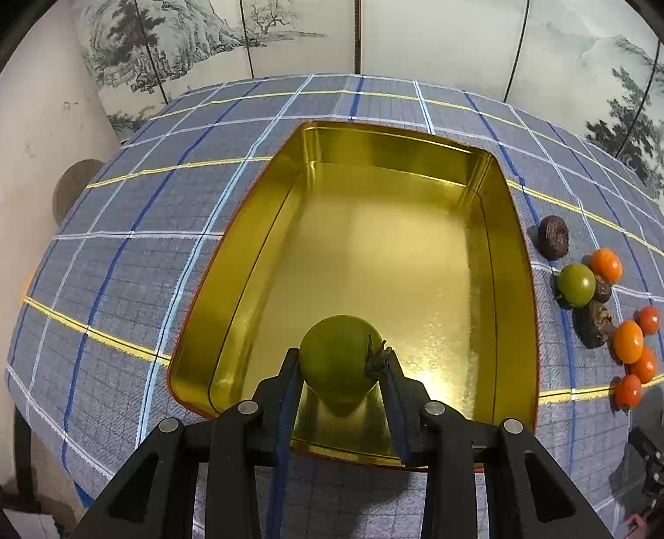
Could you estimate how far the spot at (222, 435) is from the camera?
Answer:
6.0 cm.
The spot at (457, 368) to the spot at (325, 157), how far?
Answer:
20.2 cm.
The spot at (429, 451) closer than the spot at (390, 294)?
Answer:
Yes.
